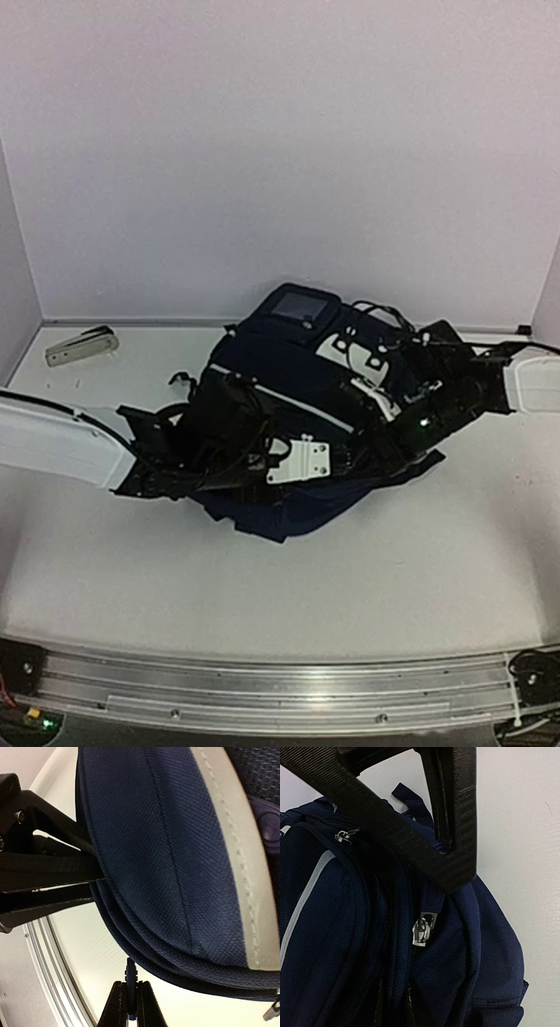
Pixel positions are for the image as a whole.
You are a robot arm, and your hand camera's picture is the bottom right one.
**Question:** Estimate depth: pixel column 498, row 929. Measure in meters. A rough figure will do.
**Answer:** Approx. 0.14 m.

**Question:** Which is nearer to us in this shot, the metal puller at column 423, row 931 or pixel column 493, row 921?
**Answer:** The metal puller at column 423, row 931.

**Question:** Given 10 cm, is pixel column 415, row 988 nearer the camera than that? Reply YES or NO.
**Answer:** YES.

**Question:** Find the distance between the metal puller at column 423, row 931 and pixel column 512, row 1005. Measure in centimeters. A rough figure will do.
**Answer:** Approx. 9 cm.

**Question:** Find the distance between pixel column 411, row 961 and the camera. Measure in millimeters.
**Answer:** Approx. 93 mm.

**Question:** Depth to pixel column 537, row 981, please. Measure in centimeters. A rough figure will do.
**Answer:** Approx. 15 cm.

